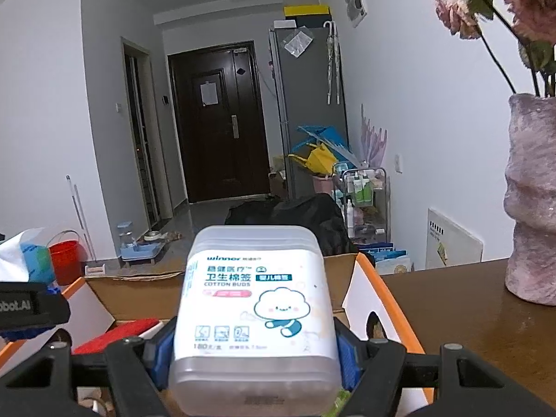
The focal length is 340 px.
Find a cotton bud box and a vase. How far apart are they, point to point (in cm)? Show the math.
Cotton bud box: pixel (255, 321), depth ≈ 11.3 cm
Vase: pixel (549, 205), depth ≈ 26.4 cm
Gap across the image ≈ 31.9 cm
Depth gap = 26.4 - 11.3 = 15.1 cm
Total distance = sqrt(gap across the image^2 + depth gap^2) = sqrt(31.9^2 + 15.1^2) = 35.3 cm
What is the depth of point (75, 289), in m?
0.360
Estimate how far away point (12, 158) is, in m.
2.383
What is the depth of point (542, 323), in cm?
27.7
